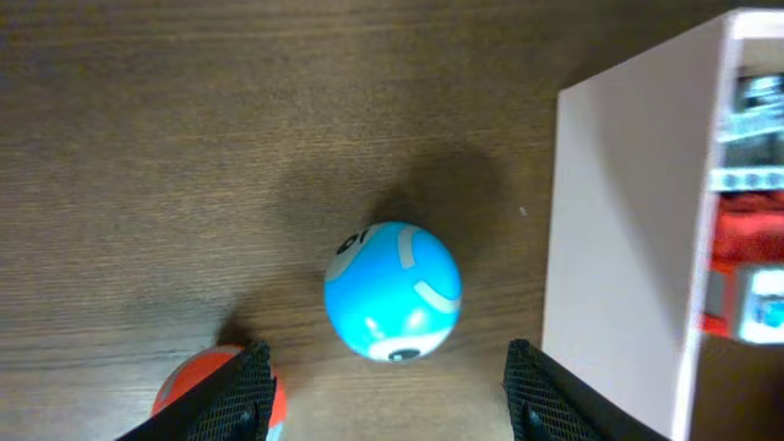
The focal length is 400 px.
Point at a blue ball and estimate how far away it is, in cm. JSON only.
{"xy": [393, 288], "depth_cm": 15.3}
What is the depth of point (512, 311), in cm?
21.1
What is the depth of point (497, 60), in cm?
19.6
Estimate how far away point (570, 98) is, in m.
0.18
